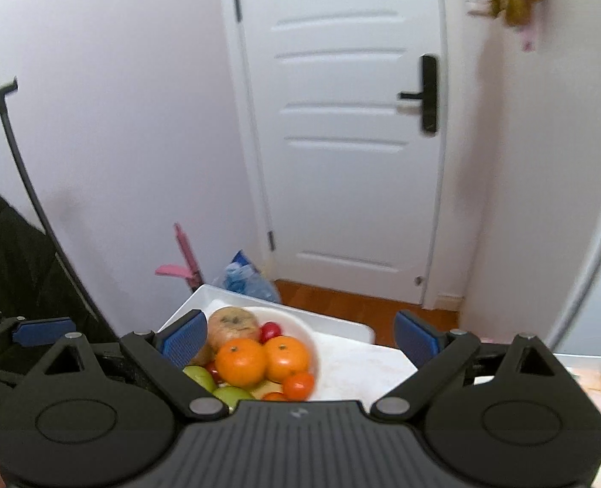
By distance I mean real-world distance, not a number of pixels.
A straight line from the spot at pixel x=192, y=423 to the spot at pixel x=290, y=100 would be 49 in long.
The estimated depth of the spot at pixel x=358, y=111 from the camera is 43 in.
In this image, the depth of the spot at pixel x=192, y=423 is roughly 2 in.
The distance separating the spot at pixel x=358, y=111 and the spot at pixel x=477, y=24 is roughly 22 in.
Along the camera's viewing axis, the spot at pixel x=290, y=100 is 46 in out.
The spot at pixel x=49, y=178 sits 23 in from the camera.
